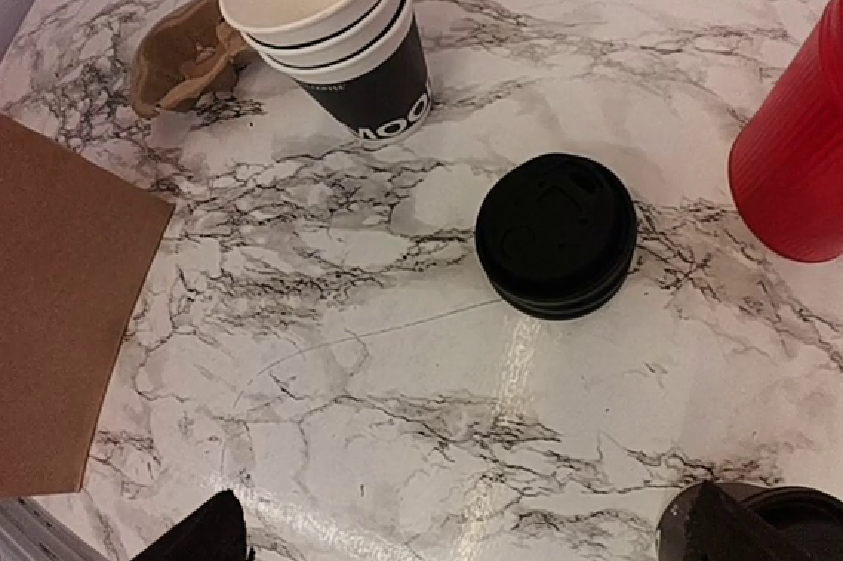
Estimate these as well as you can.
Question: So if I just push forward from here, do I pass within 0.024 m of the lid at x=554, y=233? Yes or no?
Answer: No.

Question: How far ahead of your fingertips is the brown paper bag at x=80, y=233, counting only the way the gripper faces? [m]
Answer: The brown paper bag at x=80, y=233 is 0.195 m ahead.

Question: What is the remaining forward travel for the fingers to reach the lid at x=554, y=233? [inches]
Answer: Approx. 7.0 in.

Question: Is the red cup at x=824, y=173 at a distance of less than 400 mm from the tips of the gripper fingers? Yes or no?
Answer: Yes.

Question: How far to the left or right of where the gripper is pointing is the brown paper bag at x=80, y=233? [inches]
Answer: Roughly 9.9 in to the left for the brown paper bag at x=80, y=233.

